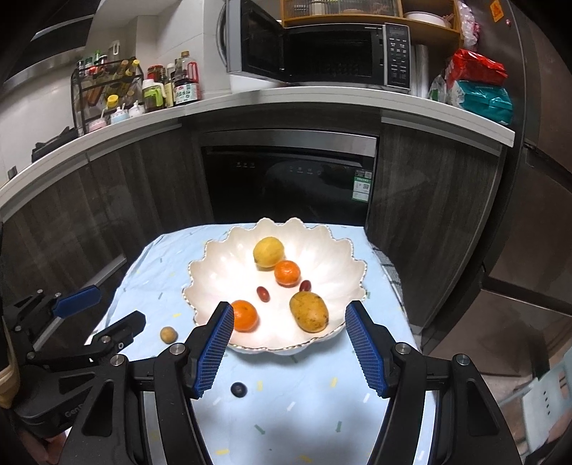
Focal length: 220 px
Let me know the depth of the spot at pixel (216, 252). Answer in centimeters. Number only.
39.0
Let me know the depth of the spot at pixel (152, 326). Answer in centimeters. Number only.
30.2
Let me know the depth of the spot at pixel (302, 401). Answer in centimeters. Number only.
21.2
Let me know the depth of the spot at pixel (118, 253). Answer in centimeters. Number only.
54.5
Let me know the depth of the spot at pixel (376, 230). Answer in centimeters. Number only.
57.5
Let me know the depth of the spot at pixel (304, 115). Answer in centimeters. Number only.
50.1
